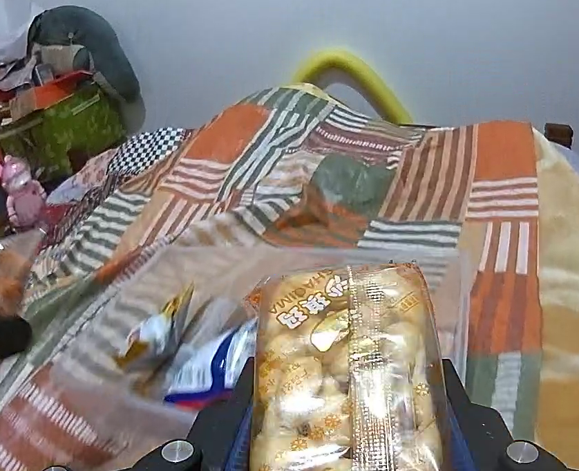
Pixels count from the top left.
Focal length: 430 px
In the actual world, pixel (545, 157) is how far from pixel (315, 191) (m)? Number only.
0.352
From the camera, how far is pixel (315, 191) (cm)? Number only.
59.7
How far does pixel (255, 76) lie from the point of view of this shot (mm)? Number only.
1623
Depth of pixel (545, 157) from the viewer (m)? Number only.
0.552
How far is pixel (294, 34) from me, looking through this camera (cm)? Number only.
148.7
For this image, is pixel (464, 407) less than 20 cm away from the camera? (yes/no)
yes
